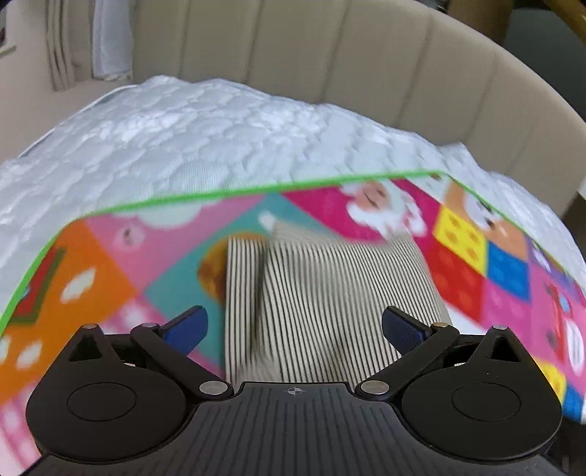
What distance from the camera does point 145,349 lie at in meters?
0.07

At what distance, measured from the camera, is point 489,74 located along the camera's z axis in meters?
0.41

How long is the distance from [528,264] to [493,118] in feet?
1.24

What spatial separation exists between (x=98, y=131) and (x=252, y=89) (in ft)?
1.14

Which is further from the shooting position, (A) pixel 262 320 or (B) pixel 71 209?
(B) pixel 71 209

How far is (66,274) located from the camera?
0.579 feet

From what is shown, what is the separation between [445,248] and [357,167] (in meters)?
0.18

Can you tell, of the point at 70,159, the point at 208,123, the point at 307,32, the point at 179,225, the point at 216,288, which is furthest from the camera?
the point at 307,32

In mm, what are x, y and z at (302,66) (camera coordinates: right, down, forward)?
(17, -385, 508)

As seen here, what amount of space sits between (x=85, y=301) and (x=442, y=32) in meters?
0.73

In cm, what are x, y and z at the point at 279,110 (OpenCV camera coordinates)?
(-2.9, -25.8, 49.0)

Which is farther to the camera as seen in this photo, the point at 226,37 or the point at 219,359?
the point at 226,37

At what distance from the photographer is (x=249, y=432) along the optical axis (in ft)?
0.15

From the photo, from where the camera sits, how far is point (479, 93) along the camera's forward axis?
17.71 inches

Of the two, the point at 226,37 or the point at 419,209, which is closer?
the point at 419,209

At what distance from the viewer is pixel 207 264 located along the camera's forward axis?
22.8 cm

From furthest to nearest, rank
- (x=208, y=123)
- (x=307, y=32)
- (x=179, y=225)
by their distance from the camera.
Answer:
(x=307, y=32)
(x=208, y=123)
(x=179, y=225)

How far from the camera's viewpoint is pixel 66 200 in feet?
0.81

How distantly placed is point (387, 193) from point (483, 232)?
0.601ft

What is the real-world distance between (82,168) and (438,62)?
68.8cm

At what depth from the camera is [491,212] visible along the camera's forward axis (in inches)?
16.05

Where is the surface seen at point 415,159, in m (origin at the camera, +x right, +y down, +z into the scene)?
(0.232, -0.161, 0.474)

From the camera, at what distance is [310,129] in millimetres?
458
